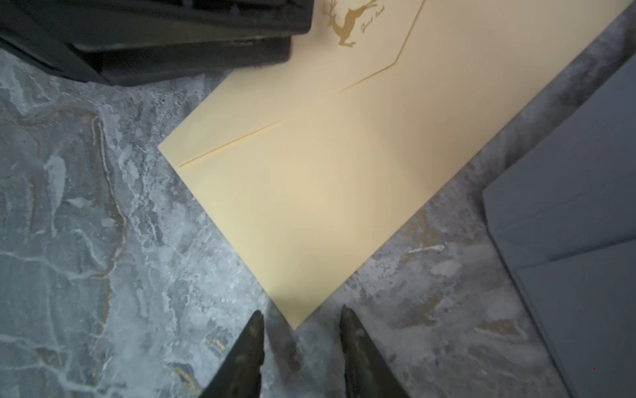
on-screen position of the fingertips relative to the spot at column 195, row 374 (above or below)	above
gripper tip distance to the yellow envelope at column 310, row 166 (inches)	2.5
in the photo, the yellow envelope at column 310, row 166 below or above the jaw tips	above
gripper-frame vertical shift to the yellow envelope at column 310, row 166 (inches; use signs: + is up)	2.1
